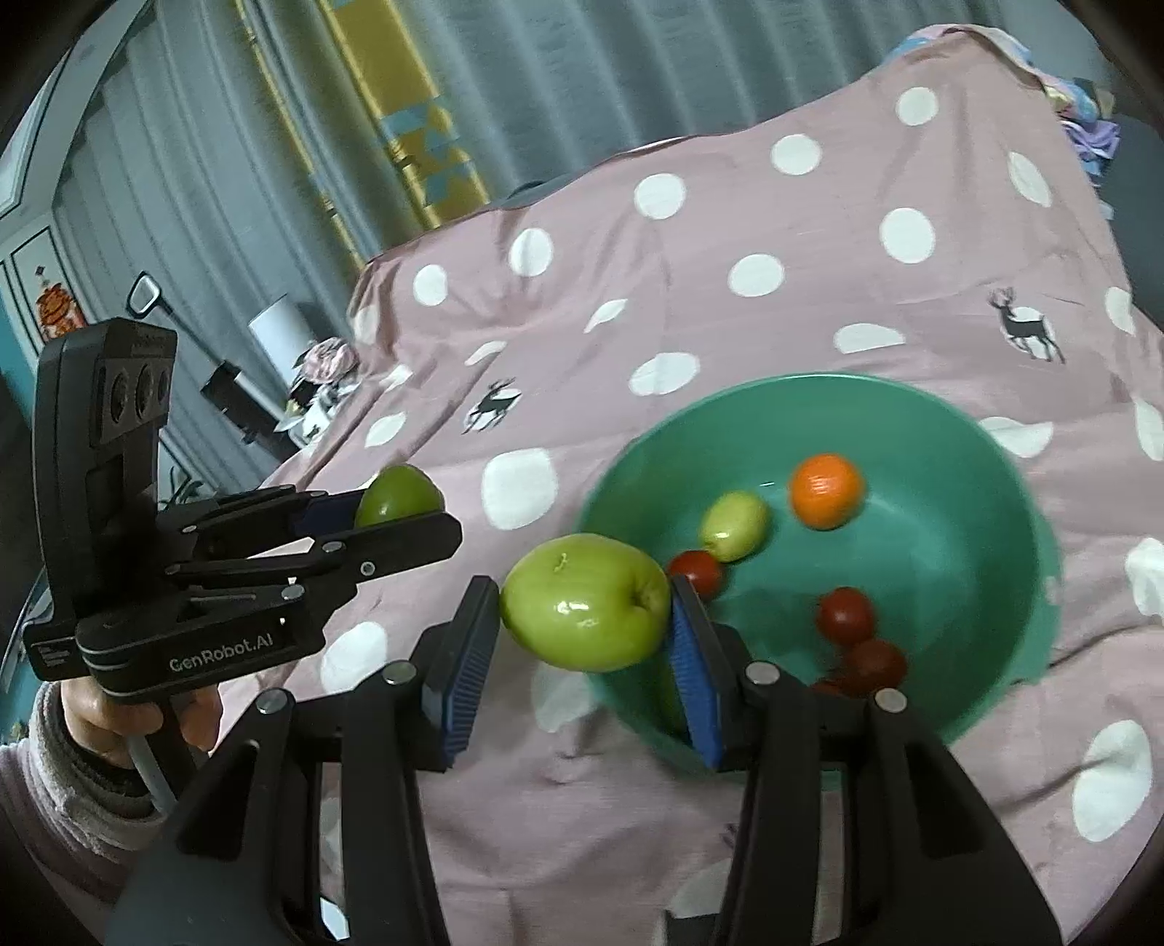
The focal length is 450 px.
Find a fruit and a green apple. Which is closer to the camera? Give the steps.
Fruit: at (733, 527), depth ≈ 23.0 cm
Green apple: at (583, 602), depth ≈ 9.8 cm
Depths: 9.8 < 23.0
Answer: green apple
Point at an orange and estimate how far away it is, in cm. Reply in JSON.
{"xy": [826, 487], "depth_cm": 21.5}
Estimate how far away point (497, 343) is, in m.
0.650
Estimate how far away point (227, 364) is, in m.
1.116
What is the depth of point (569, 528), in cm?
30.5
